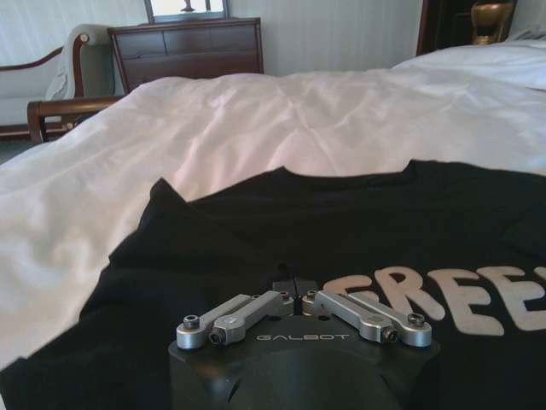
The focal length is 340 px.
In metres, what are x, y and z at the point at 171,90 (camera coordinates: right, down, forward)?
(-0.354, -0.406, 1.152)

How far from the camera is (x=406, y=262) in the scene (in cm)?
25.6

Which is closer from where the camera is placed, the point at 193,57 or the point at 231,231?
the point at 231,231

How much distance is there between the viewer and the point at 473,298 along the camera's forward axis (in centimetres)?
22.5

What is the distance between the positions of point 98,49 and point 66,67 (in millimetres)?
281

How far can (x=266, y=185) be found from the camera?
386mm

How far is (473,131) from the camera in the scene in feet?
1.775

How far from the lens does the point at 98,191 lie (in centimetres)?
41.4

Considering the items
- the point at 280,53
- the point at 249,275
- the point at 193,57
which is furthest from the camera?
the point at 280,53

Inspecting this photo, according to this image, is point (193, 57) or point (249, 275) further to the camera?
point (193, 57)

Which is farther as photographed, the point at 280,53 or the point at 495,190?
the point at 280,53

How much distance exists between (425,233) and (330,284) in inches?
4.30

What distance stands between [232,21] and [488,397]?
9.582 ft

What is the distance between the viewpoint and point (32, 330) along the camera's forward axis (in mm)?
224

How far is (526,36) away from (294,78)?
4.862 feet

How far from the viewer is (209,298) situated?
0.755ft

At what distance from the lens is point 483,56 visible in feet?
3.490

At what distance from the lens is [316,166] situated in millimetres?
442

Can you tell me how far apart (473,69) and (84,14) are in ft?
10.309

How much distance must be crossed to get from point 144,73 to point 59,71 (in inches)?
24.59

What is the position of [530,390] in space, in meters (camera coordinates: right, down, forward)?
(0.128, 0.091, 0.168)

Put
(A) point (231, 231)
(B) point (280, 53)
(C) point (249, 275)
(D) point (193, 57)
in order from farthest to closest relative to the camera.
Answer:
(B) point (280, 53)
(D) point (193, 57)
(A) point (231, 231)
(C) point (249, 275)

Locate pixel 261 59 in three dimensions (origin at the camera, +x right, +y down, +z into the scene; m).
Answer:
(-0.111, -1.236, 2.768)
